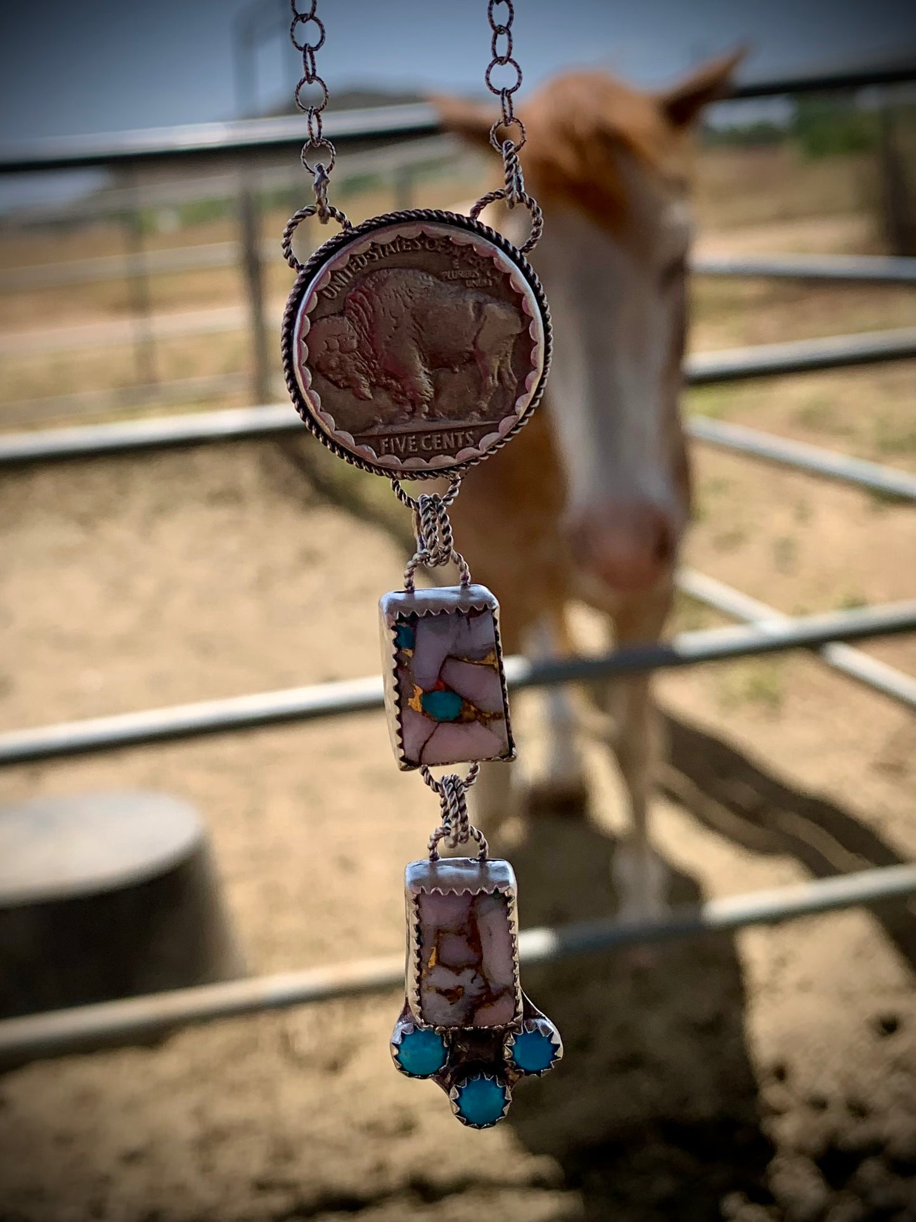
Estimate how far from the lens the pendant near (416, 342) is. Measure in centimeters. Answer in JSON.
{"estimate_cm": 14}

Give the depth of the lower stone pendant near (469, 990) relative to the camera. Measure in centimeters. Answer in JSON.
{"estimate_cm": 15}

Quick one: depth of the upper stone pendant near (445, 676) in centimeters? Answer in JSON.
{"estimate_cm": 14}

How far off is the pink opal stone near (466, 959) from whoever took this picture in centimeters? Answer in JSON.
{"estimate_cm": 15}

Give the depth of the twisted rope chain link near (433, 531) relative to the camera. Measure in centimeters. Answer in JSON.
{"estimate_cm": 14}

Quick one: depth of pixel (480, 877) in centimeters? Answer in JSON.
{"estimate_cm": 15}

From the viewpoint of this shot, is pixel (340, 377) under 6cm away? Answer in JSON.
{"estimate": false}

